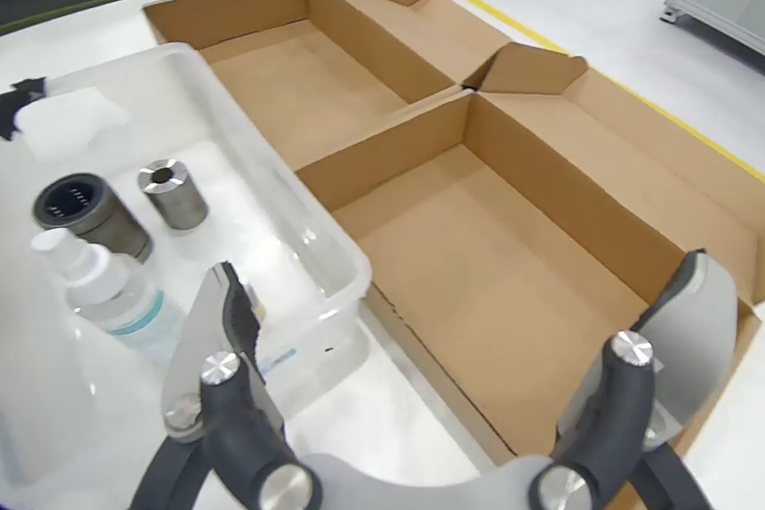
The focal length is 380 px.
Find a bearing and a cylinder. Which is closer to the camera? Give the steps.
Bearing: pixel (90, 218), depth ≈ 25.2 cm
Cylinder: pixel (172, 197), depth ≈ 30.0 cm
Comparison: 25.2 < 30.0
Answer: bearing
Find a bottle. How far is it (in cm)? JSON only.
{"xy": [107, 288], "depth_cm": 19.1}
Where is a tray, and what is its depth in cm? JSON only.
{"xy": [267, 144], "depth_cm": 26.6}
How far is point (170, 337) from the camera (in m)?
0.25
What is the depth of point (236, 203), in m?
0.35
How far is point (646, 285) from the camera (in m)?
0.33
